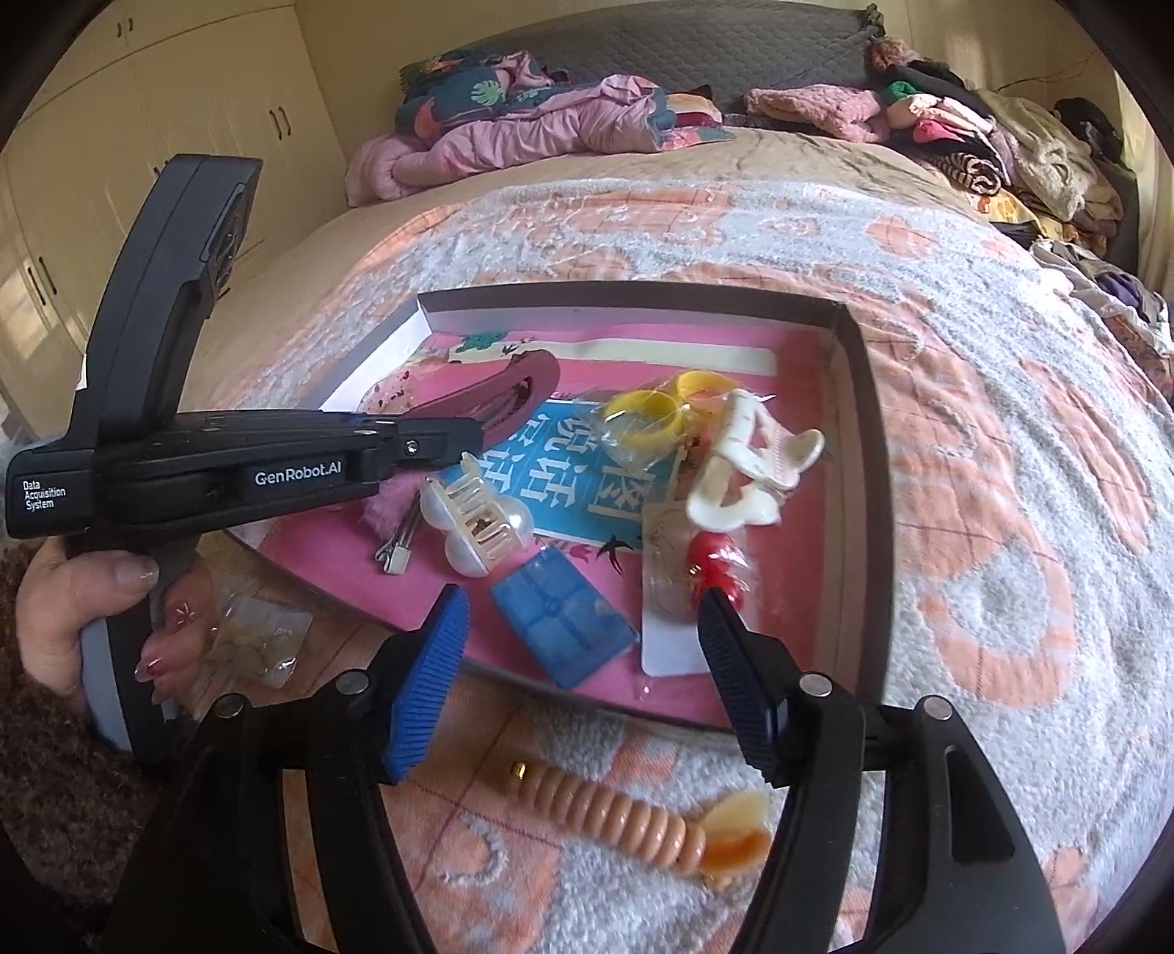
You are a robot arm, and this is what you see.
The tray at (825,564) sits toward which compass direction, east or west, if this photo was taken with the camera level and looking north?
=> East
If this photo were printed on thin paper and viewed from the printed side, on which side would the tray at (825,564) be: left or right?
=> Right
